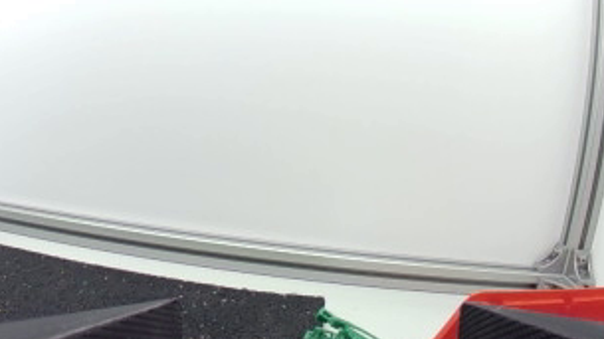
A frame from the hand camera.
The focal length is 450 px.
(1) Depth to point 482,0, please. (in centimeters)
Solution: Close to 56.9 cm.
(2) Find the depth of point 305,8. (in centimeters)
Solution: It's roughly 59.1 cm from the lens.
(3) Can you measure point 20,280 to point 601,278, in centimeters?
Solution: Straight line: 76.5 cm.
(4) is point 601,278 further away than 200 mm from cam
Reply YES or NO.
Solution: YES
